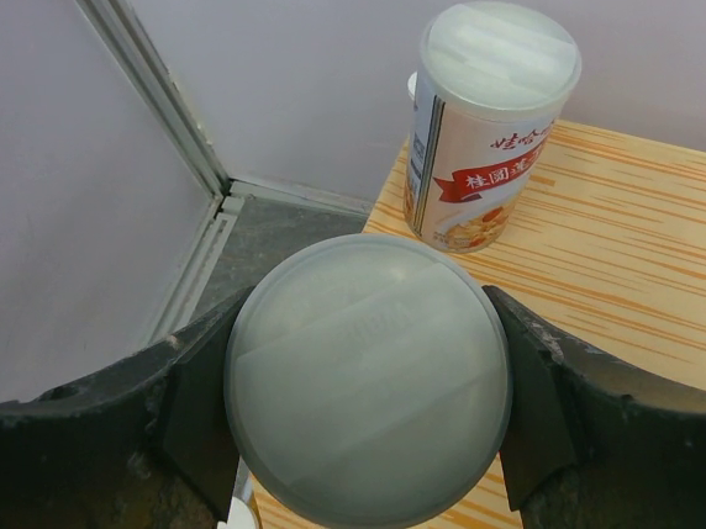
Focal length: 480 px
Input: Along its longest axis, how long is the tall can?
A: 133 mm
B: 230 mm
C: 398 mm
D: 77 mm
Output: A: 133 mm
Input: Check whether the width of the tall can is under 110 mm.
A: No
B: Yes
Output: B: Yes
